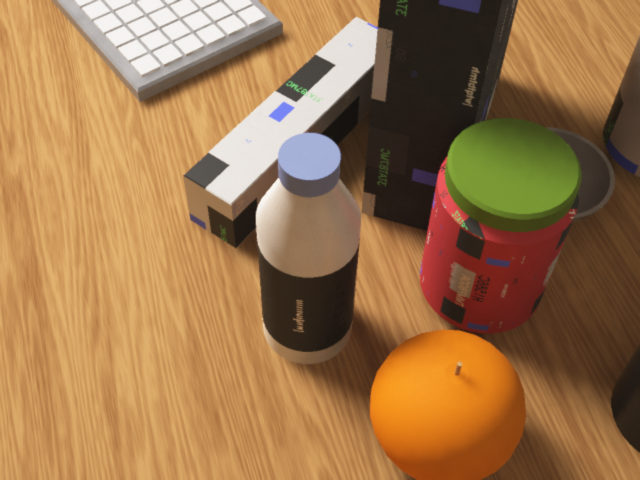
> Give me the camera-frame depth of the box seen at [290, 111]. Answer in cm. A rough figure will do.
60 centimetres
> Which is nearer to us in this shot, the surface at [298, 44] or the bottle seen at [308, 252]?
The bottle seen at [308, 252]
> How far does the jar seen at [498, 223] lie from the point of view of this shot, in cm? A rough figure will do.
47 centimetres
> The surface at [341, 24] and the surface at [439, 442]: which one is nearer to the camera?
The surface at [439, 442]
